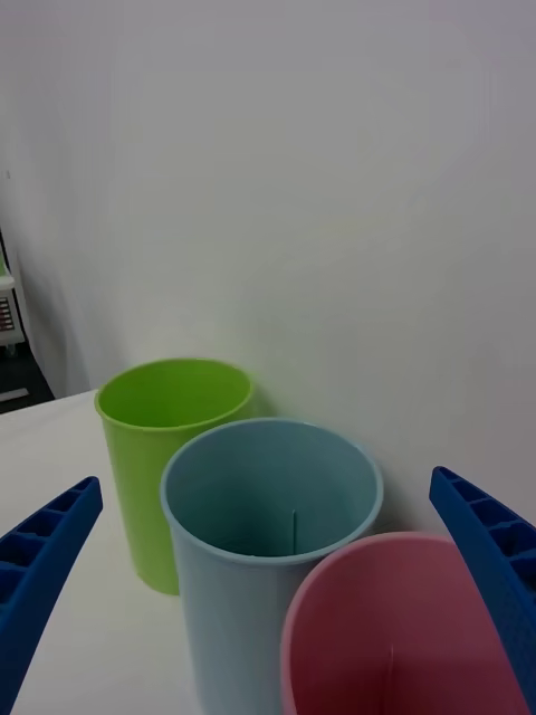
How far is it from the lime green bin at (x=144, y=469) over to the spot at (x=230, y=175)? 31.3 centimeters
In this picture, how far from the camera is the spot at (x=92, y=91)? 76.2 centimeters
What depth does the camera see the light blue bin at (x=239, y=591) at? 27.3 centimeters
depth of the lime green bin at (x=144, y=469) 41.5 centimeters
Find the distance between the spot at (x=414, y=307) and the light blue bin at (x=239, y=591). 22.1 centimeters
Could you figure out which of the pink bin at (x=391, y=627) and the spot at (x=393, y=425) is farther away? The spot at (x=393, y=425)
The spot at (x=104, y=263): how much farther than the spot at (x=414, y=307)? 65.1 centimeters
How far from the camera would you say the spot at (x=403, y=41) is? 26.8 centimeters
